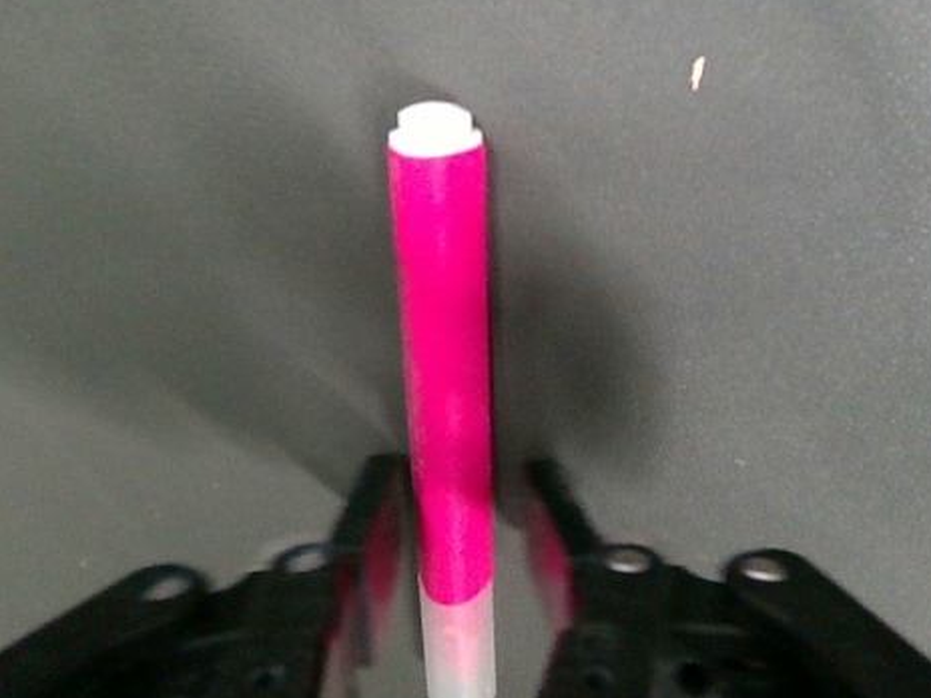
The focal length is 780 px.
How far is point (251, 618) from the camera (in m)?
0.104
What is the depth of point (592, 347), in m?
0.143
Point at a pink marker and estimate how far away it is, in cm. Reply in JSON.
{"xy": [436, 143], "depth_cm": 11.9}
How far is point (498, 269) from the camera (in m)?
0.140
